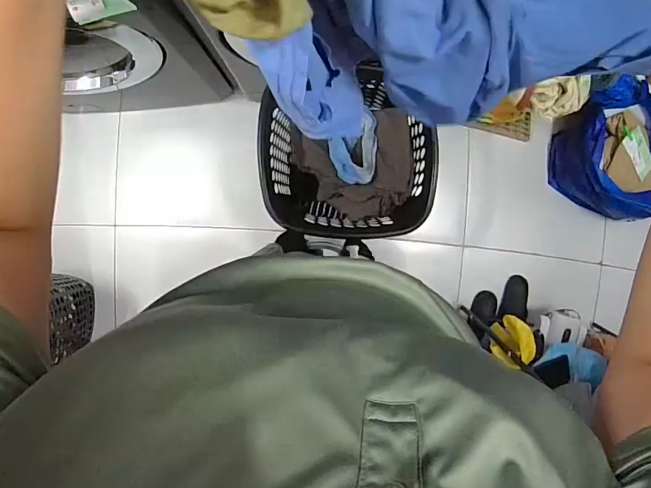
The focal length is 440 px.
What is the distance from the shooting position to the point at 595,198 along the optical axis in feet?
4.161

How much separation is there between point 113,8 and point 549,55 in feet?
2.109

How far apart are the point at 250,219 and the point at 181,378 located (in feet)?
4.251

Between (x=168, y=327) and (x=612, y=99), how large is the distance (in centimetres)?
144.5

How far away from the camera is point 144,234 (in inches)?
55.54

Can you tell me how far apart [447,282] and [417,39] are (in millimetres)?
1174

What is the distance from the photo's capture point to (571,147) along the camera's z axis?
1286mm

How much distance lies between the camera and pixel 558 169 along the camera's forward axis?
137.8 cm

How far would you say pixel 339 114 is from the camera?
16.62 inches

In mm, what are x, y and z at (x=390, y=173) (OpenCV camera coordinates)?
(165, -179, 1100)

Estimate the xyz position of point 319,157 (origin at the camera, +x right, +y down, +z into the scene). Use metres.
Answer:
(-0.011, -0.213, 1.076)

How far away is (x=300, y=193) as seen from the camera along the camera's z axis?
1.155 meters

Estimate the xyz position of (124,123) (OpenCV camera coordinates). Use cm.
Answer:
(-66.6, -43.5, 137.4)

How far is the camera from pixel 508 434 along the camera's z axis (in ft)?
0.637

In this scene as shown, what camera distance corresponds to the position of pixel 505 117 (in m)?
1.347

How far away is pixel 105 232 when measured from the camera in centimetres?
140.4

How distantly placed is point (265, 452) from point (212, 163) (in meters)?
1.355
